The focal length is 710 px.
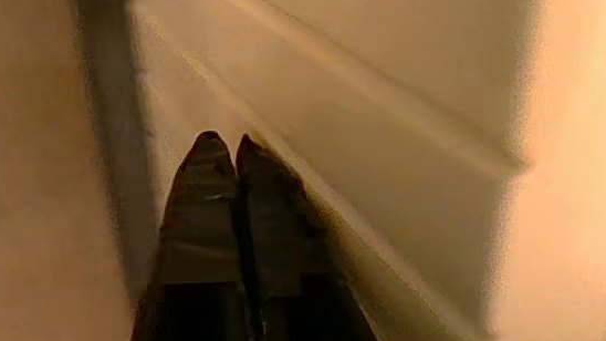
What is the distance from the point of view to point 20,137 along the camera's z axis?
45.2cm

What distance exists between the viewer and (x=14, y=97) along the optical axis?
1.441 feet

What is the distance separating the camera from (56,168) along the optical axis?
1.557 feet

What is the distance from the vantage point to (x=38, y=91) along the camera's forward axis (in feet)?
1.460

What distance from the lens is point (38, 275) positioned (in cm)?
50.2

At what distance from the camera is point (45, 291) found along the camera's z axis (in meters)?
0.511

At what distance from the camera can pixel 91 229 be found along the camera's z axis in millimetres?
507
